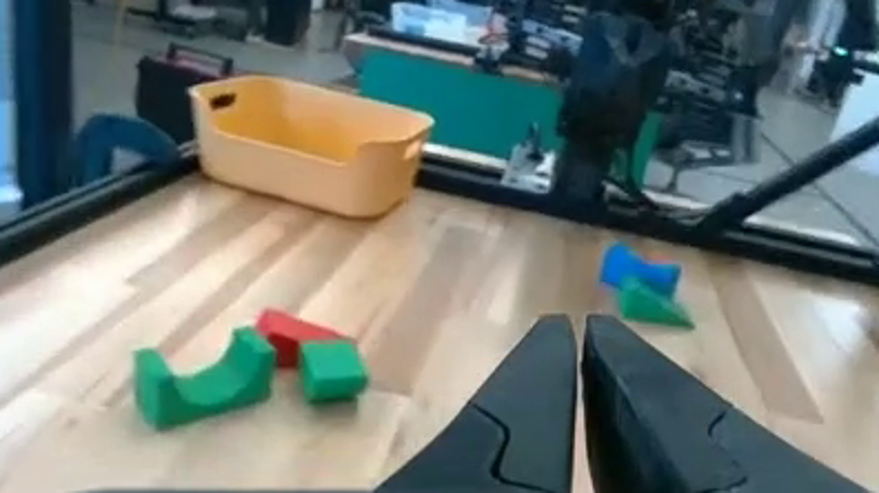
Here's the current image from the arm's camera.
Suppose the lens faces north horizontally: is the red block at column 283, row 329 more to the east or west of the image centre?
west
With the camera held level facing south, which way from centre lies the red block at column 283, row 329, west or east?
east
